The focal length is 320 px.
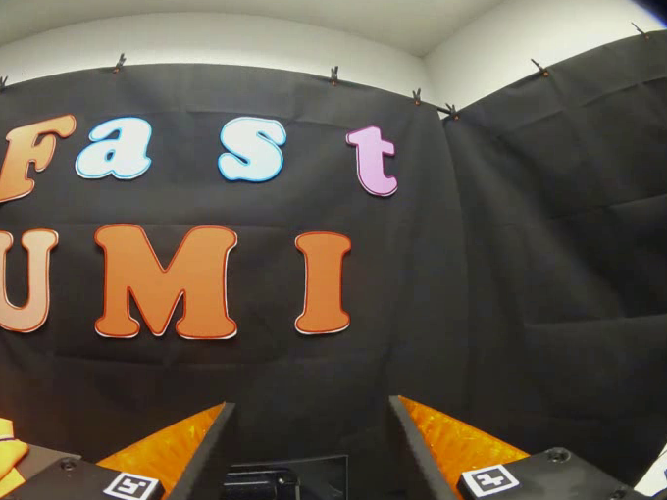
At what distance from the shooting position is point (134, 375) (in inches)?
24.26

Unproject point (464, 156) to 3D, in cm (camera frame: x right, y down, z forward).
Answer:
(57.6, -47.8, 128.2)

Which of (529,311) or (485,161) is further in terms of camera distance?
(485,161)

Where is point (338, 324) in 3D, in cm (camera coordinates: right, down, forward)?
(1.6, 23.2, 85.9)

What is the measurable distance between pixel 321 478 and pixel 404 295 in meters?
0.70

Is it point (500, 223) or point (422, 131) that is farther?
point (422, 131)

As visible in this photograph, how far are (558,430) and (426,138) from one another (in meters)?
1.36

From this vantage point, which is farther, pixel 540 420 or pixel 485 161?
pixel 485 161

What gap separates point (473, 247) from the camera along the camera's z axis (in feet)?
3.73

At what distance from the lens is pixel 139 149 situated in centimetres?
77.7

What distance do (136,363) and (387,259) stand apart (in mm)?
784

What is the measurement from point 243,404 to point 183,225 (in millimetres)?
552

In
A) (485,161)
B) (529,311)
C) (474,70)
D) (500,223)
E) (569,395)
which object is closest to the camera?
(569,395)

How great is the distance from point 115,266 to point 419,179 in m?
1.05

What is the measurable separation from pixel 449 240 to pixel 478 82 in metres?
1.45

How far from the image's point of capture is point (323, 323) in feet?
2.75

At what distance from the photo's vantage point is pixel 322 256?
0.89 m

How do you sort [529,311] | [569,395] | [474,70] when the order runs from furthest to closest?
[474,70]
[529,311]
[569,395]

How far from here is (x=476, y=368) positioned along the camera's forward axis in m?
0.98

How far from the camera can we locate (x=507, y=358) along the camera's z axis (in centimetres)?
90.2

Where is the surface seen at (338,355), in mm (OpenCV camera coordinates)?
(18, 331, 841)

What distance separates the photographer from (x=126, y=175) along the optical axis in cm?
73.9

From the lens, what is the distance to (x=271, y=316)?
2.573 ft
